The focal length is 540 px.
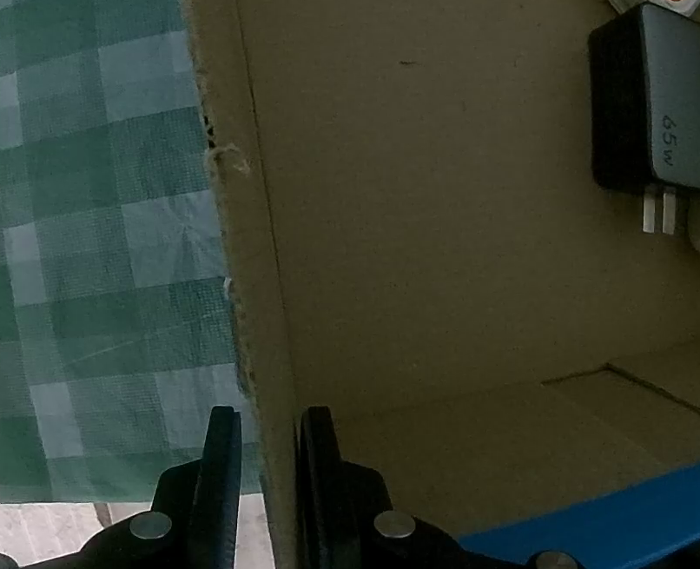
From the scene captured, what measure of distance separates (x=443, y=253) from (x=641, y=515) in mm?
110

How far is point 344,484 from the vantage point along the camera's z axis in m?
0.09

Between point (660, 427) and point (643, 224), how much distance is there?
0.09m

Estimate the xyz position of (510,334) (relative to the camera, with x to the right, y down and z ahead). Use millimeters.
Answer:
(59, 18, 189)

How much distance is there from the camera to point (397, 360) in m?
0.18

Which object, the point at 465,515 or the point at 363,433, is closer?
the point at 465,515

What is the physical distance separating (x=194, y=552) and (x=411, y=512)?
5.9 cm

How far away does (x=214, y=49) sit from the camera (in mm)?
70

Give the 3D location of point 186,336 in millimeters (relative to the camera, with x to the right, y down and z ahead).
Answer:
(-56, 18, 176)

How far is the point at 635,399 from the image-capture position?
160 mm

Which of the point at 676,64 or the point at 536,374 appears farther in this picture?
the point at 536,374

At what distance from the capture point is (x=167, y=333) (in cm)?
17.5

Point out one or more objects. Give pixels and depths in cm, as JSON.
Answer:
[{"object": "black charger", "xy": [659, 99], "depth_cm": 15.1}]

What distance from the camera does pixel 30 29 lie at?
15.7 cm

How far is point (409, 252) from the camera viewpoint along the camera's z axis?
0.18 metres

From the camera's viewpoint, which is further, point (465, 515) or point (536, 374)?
point (536, 374)

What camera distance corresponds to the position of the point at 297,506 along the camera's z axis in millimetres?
91

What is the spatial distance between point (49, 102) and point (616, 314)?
22.8cm
